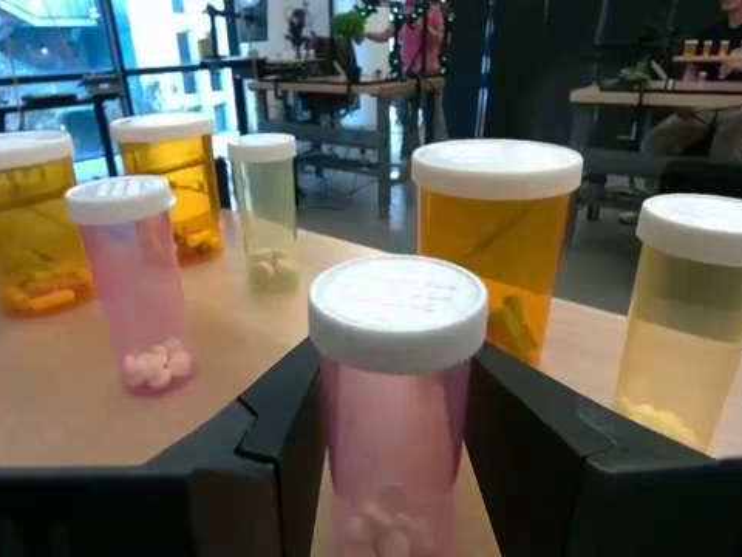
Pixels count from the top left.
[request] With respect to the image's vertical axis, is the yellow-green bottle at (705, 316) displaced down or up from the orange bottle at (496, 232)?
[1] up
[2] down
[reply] 2
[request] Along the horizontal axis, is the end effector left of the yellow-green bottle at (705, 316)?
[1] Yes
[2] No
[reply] 1
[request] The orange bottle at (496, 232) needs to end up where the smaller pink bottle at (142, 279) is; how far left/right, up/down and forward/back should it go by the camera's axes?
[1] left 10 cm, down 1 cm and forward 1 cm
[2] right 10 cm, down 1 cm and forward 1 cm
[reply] 1
